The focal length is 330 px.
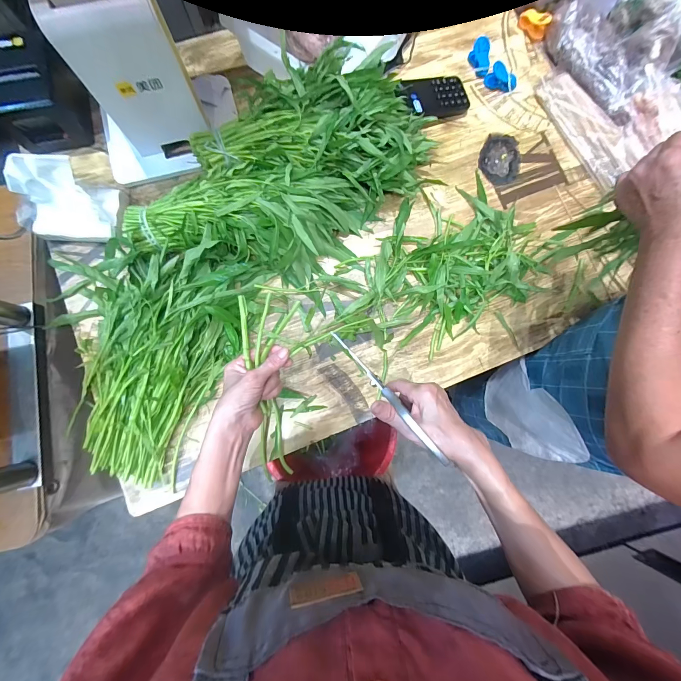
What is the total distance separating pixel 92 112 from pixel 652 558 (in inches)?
68.40

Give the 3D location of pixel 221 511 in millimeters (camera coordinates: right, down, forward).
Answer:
(-127, 181, 348)

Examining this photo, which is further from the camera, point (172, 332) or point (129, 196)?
point (129, 196)

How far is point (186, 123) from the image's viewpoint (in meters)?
0.522

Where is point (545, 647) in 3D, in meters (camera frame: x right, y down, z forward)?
(0.126, 0.189, 0.201)

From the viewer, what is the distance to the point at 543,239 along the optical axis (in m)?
0.579

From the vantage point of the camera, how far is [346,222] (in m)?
0.566

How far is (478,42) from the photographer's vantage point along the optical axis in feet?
1.962

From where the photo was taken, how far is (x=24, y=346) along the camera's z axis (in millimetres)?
525

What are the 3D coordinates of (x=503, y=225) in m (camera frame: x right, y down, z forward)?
(0.274, -0.195, 0.550)

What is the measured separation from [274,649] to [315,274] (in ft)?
1.558

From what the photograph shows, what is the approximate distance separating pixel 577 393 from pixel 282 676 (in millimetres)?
482

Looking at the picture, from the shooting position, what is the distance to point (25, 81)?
504 millimetres

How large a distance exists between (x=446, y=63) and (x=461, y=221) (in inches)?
12.47

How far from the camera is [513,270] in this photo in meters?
0.533

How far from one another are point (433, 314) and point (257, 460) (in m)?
0.385

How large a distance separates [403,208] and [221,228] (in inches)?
12.24

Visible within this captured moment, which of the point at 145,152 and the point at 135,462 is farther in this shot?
the point at 145,152

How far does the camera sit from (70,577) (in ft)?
3.549

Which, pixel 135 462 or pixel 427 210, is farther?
pixel 427 210

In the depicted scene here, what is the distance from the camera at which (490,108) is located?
2.004 feet
